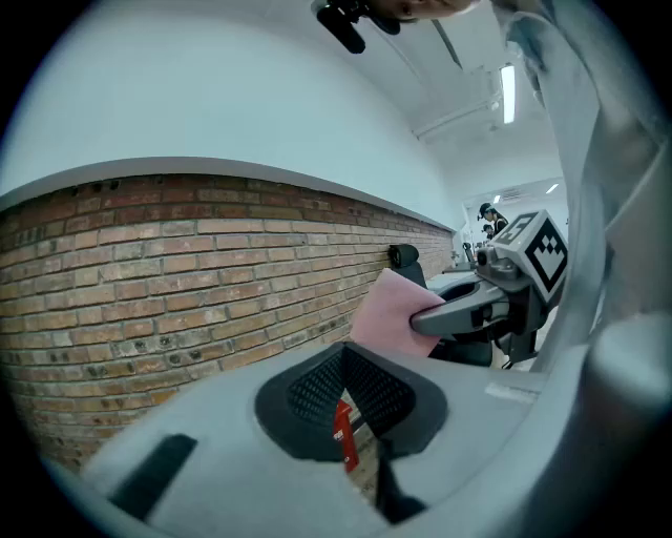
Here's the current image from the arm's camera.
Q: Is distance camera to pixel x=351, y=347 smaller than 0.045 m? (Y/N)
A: N
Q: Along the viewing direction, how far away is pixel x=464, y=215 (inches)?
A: 111 in
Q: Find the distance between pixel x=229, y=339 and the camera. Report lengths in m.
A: 0.45 m
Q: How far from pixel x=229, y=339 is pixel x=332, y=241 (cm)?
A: 61 cm
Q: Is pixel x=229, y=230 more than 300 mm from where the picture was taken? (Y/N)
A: Y
